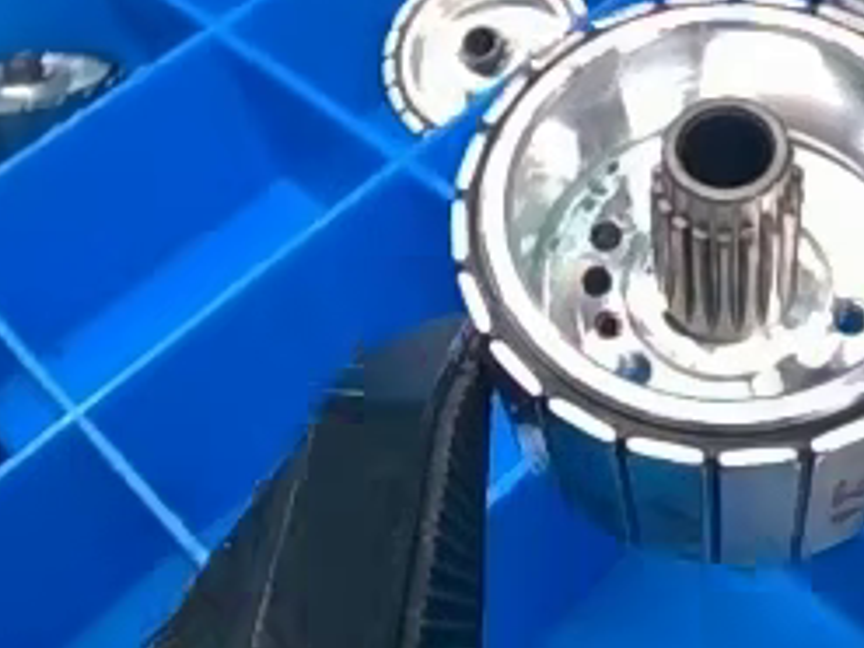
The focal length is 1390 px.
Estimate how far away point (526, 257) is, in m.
0.105
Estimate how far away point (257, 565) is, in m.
0.073
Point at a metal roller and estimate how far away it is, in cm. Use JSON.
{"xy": [729, 250], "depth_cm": 9.7}
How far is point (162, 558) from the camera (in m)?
0.206
